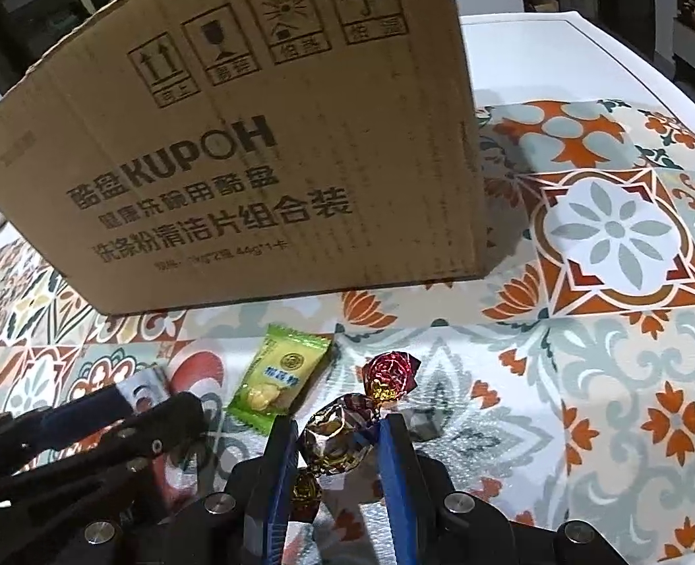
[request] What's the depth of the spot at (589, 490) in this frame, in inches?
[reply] approximately 4.1 in
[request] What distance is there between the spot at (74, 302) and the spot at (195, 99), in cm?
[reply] approximately 24.0 cm
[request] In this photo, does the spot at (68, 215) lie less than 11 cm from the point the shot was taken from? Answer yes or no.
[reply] no
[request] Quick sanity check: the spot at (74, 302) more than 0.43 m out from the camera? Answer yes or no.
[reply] no
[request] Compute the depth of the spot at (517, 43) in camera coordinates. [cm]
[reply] approximately 35.0 cm
